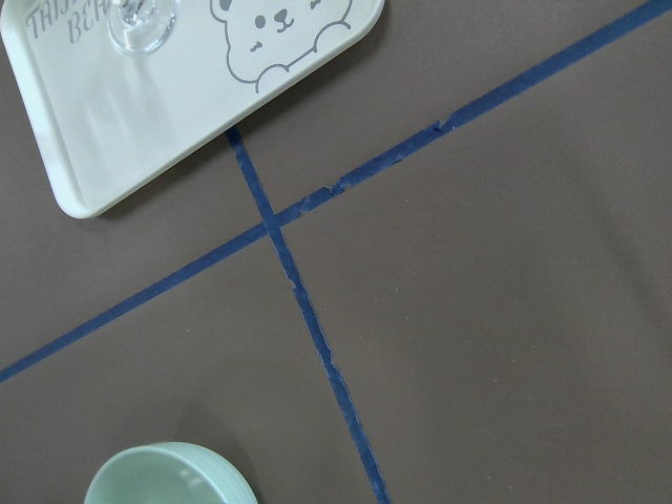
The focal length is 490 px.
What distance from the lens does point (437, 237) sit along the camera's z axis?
0.983ft

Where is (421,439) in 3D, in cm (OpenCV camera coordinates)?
(5.3, 11.8, 30.3)

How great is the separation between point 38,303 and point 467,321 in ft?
1.210

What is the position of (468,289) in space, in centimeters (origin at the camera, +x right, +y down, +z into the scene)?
(7.9, 2.3, 29.3)

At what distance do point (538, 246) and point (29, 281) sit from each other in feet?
1.377

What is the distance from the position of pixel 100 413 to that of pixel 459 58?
0.384 metres

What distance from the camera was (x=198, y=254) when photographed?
14.36 inches

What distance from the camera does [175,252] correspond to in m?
0.373

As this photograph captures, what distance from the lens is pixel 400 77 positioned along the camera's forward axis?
1.011 ft

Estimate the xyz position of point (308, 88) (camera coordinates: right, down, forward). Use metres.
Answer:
(-0.020, -0.111, 0.332)

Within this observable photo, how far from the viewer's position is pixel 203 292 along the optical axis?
0.364 m

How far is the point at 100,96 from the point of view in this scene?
40.0cm

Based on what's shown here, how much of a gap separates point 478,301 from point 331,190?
11.9 cm

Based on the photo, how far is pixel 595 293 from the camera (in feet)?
0.879

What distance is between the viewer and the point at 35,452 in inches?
16.90

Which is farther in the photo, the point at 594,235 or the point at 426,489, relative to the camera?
the point at 426,489

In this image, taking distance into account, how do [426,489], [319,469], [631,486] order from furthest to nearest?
[319,469] > [426,489] > [631,486]

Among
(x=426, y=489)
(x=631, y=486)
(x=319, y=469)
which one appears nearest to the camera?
(x=631, y=486)

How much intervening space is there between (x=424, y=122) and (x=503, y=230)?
0.082 m

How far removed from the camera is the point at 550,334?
0.906 feet

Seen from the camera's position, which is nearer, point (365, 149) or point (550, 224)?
point (550, 224)

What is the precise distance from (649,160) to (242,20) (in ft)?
0.912
